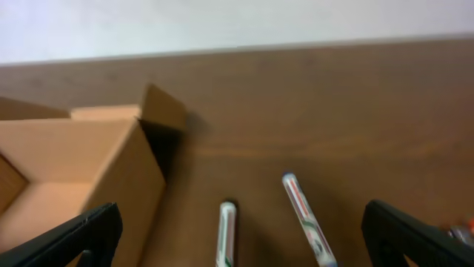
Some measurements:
> In the tool frame, what's the up-or-down component of the offset to the white marker at 320,245 from the tool axis, in centimeters? Return JSON. Positive means down.
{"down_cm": 10}
> Lateral offset direction of the white marker at 320,245 relative to the TCP: left or right? Return JSON.
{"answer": "right"}
> how far till the fingertips are even with the white marker at 320,245
Report lengths in centimeters. Return JSON.
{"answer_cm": 7}
